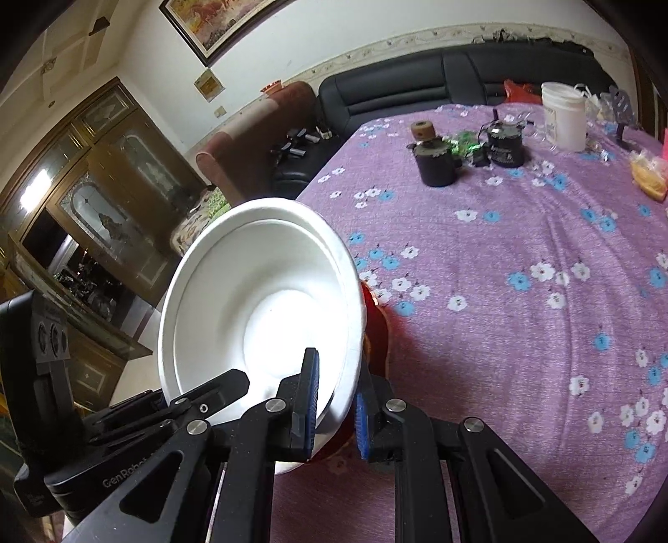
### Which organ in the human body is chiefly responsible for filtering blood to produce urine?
The kidney

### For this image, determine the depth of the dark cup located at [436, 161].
Approximately 29.4 centimeters.

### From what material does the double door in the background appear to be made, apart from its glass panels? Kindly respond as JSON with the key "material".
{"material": "wood"}

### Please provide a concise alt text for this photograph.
A robotic gripper holds a white bowl beside a table covered with a purple floral cloth in a living room.

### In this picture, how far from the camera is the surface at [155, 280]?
The camera is 251.1 centimeters from the surface at [155, 280].

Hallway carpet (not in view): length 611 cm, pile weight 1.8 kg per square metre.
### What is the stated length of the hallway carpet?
The stated length of the hallway carpet is 611 cm.

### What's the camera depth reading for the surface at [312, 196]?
Approximately 44.8 centimeters.

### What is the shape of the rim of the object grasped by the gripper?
The rim of the grasped object is round.

